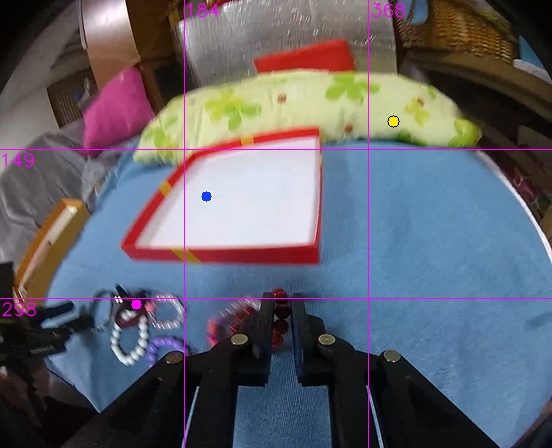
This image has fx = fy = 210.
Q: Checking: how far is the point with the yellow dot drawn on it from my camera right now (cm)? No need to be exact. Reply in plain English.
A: Depth: 29cm.
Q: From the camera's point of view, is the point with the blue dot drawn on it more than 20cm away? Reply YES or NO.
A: YES
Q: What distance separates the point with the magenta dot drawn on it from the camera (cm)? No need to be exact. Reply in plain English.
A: Roughly 19cm.
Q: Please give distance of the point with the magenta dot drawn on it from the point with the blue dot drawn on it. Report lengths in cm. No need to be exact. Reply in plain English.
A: Just about 19cm.
